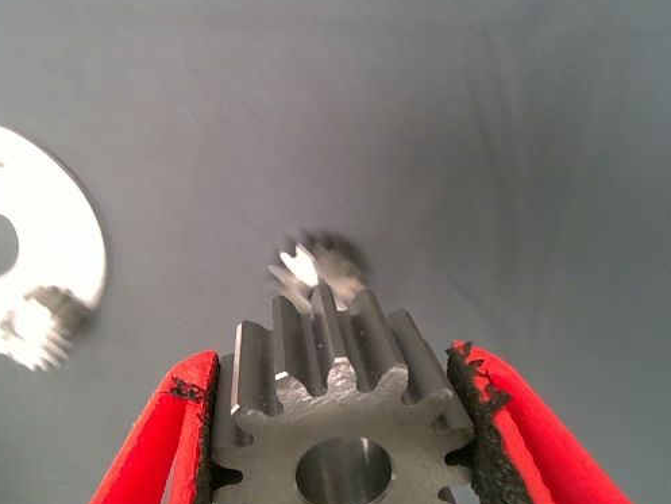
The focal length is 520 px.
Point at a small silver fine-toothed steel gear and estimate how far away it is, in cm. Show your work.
Pixel: (340, 419)
Opposite edges: (215, 418), (469, 418)
Apparent size = 469 − 215 = 254 px
Physical size ≈ 3.9 cm
Distance from the camera = focal length × physical size / apparent size = 520 × 3.9 / 254 = 8.0 cm
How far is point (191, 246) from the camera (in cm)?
29.8
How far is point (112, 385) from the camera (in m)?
0.321
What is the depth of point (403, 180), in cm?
29.4
